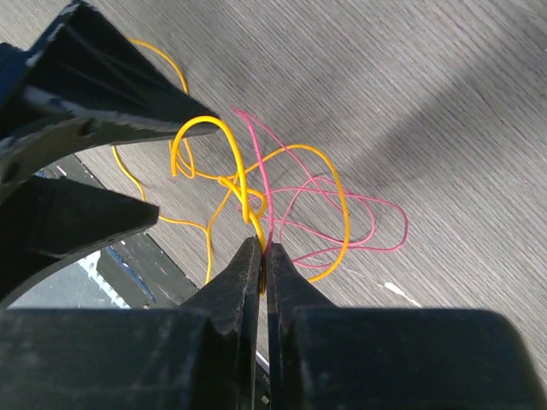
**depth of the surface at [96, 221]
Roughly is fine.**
213 mm

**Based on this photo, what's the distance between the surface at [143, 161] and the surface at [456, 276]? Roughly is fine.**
232 mm

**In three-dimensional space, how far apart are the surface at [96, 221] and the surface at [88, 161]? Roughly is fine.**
131 mm

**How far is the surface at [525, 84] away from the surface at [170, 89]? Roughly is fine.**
156 mm

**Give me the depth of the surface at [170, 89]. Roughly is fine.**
175 mm

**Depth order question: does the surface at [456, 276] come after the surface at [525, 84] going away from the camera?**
yes

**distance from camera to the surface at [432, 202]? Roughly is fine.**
195 mm

